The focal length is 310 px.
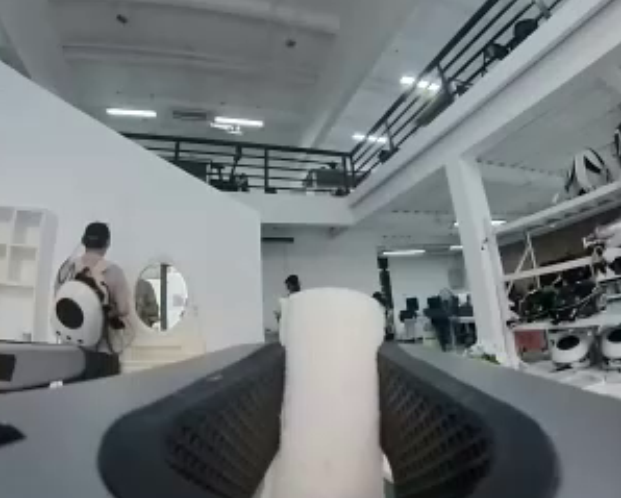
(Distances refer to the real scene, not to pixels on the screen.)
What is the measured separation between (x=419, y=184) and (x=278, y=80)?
4994mm

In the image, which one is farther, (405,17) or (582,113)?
(405,17)

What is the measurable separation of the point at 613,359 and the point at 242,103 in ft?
27.254

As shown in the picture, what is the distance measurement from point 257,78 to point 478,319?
261.88 inches

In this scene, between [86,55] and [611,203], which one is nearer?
[611,203]

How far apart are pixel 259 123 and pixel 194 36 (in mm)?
2953

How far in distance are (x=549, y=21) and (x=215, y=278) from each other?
11.297 ft

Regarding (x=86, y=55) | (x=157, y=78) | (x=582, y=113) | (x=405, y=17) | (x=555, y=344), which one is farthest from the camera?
(x=157, y=78)

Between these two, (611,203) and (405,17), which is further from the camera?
(405,17)

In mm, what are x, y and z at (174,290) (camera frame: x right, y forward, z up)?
(-1207, 2751, -390)

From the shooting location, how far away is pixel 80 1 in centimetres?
408.5

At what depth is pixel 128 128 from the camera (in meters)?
7.861

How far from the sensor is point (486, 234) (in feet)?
8.574

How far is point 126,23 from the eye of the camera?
4791mm

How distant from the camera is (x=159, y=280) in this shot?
272.5cm

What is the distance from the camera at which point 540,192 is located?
4.376 meters

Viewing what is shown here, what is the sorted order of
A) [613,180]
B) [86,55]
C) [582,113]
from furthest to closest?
[86,55], [582,113], [613,180]

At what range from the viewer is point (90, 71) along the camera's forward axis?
586.0cm

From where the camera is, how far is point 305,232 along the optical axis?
6026 millimetres

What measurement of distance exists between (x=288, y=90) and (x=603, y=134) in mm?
6503

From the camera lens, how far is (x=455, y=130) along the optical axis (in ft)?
8.894

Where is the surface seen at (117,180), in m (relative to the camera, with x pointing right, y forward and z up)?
(-1.844, 2.737, 0.596)

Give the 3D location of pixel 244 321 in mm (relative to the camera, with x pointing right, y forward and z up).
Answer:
(-600, 2909, -673)
